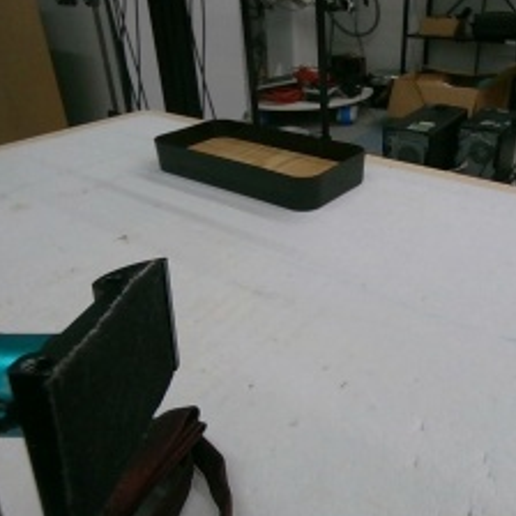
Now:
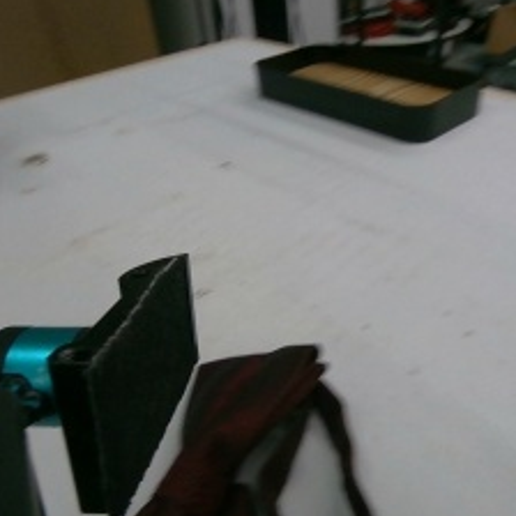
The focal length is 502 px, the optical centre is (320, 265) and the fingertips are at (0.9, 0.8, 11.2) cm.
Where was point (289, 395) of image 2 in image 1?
[169, 454]
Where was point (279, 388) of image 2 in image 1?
[161, 448]
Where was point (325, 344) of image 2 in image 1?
[205, 405]
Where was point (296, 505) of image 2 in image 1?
out of view
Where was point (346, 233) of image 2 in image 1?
[237, 299]
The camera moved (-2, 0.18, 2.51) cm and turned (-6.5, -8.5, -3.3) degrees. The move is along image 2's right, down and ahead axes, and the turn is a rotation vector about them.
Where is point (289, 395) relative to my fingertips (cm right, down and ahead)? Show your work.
In image 1: (169, 454)
Lens distortion: small
With the camera's turn undone = (169, 454) rotated by (6.5, 8.5, 3.3) degrees = (243, 380)
Parallax in x = 243 - 289 = -46 px
Pixels from centre = 243 - 320 = -77 px
Depth = (focal length * move right - pixels from centre * move ahead) / parallax = (502 * (-2) - (-77) * 2.51) / (-46) = (-1004 - (-193.27)) / (-46) = -810.73 / (-46) = 17.6 cm
Right of the camera = (x - centre x) * depth / focal length = (289 - 320) * 17.6 / 502 = -1.1 cm
Down from the camera = (y - centre y) * depth / focal length = (395 - 265) * 17.6 / 502 = 4.6 cm
Offset = (right, down, depth) - fingertips = (-1.1, 4.6, 17.6) - (0.9, 0.8, 11.2) = (-2.0, 3.8, 6.4) cm
Would closing now pinch that exact spot? no
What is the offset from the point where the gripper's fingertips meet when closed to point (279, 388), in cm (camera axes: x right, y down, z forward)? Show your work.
In image 1: (161, 448)
Lens distortion: small
With the camera's turn undone = (161, 448) rotated by (6.5, 8.5, 3.3) degrees = (236, 374)
Parallax in x = 236 - 279 = -43 px
Pixels from centre = 236 - 320 = -84 px
Depth = (focal length * move right - pixels from centre * move ahead) / parallax = (502 * (-2) - (-84) * 2.51) / (-43) = (-1004 - (-210.84)) / (-43) = -793.16 / (-43) = 18.4 cm
Right of the camera = (x - centre x) * depth / focal length = (279 - 320) * 18.4 / 502 = -1.5 cm
Down from the camera = (y - centre y) * depth / focal length = (388 - 265) * 18.4 / 502 = 4.5 cm
Offset = (right, down, depth) - fingertips = (-1.5, 4.5, 18.4) - (0.9, 0.8, 11.2) = (-2.4, 3.7, 7.2) cm
Would closing now pinch that exact spot? no
